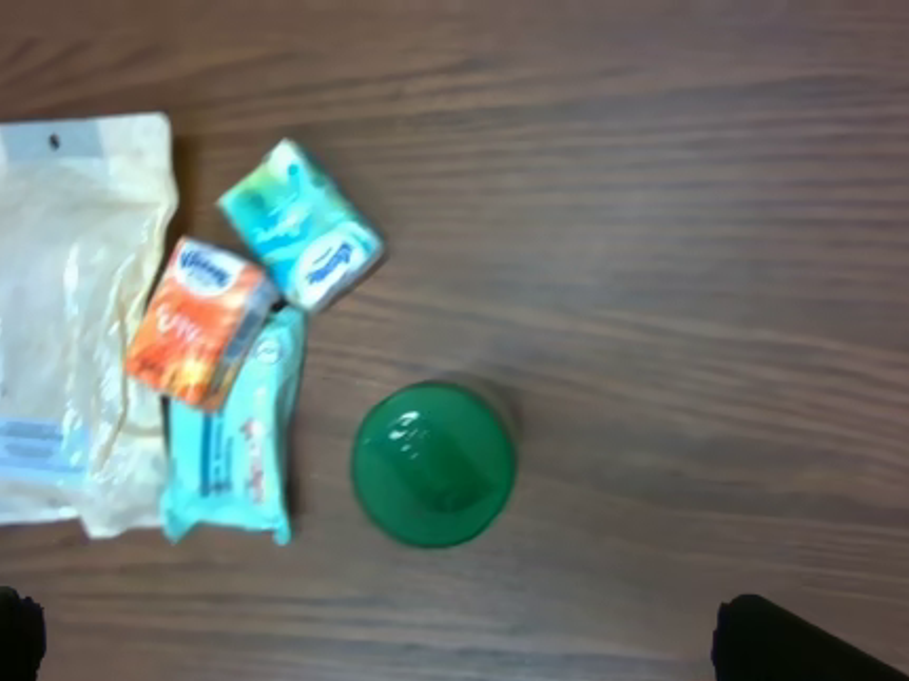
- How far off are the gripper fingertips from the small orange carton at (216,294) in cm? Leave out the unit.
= 26.1
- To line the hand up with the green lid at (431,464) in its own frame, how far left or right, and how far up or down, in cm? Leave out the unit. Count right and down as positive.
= 1.5, 7.1
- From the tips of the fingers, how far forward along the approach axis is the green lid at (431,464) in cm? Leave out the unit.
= 15.7
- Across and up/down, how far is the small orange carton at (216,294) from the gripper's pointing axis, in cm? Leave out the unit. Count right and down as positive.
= -8.6, 3.0
